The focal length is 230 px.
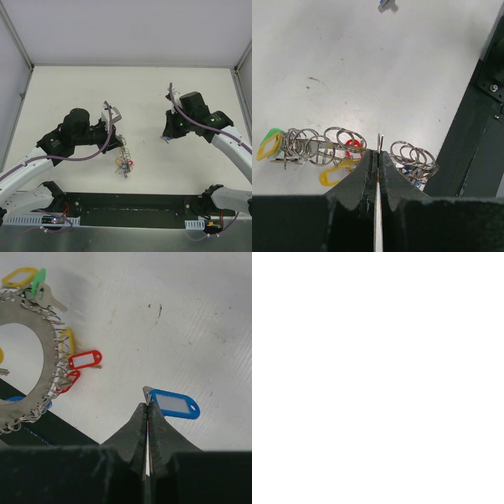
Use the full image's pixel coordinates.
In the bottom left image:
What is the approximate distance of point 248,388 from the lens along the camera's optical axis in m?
0.26

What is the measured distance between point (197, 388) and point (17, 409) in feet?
0.71

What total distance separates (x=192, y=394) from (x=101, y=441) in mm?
172

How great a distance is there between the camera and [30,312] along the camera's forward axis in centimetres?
24.4

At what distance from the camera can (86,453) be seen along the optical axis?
34 millimetres

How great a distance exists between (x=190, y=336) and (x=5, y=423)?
232 mm

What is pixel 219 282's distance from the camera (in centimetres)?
25.2

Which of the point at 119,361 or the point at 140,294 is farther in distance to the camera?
the point at 119,361

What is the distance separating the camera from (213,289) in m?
0.26

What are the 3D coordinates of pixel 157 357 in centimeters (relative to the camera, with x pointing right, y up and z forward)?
(4.3, 2.7, 30.4)

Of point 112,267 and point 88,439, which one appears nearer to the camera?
point 112,267

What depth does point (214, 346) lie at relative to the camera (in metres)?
0.27

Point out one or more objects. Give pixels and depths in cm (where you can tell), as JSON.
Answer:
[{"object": "keyring", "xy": [5, 312]}, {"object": "blue-tagged key", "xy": [174, 404], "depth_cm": 17.0}]

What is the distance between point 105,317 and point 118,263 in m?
0.07

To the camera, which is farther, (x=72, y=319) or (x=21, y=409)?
(x=72, y=319)

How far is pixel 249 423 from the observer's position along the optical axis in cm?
26.9

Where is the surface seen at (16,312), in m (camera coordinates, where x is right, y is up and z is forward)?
(-0.107, 0.064, 0.234)

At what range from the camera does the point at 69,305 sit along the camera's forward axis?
0.34m
